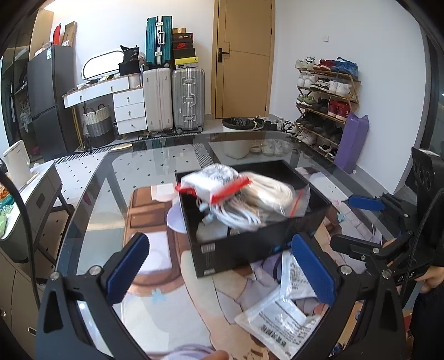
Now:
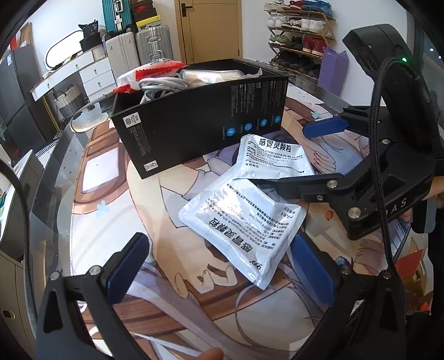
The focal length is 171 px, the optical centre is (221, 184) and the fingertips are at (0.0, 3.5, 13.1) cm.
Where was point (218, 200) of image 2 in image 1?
[268, 313]
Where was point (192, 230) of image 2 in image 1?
[242, 328]
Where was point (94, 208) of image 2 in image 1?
[148, 293]
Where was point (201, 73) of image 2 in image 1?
[260, 189]
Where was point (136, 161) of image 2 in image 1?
[197, 266]
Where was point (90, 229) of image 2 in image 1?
[146, 312]
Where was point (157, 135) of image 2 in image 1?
[221, 253]
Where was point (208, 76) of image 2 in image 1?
[267, 197]
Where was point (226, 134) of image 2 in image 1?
[273, 250]
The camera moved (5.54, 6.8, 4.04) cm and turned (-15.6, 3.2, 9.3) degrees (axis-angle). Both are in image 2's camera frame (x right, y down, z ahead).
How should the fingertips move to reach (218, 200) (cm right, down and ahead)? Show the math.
Match in image 1: (268, 313)
Lens distortion: too large to triangulate
Depth ≈ 12.4 cm
Right of the camera = (x - centre x) · depth / focal length = (218 - 221) · 12.4 / 171 = -0.2 cm
Down from the camera = (y - centre y) · depth / focal length = (200 - 184) · 12.4 / 171 = 1.2 cm
From the fingertips = (right, down, depth) - fingertips = (-0.2, 1.2, 12.4) - (0.0, 3.5, 13.1) = (-0.2, -2.3, -0.7) cm
Between the fingers? no
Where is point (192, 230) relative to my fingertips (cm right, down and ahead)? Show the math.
Match in image 1: (242, 328)
Lens distortion: too large to triangulate
Depth ≈ 12.5 cm
Right of the camera ≈ -2.2 cm
Down from the camera ≈ 3.6 cm
From the fingertips = (right, down, depth) - fingertips = (-2.2, 3.6, 12.5) - (0.0, 3.5, 13.1) = (-2.2, 0.1, -0.6) cm
Between the fingers? maybe
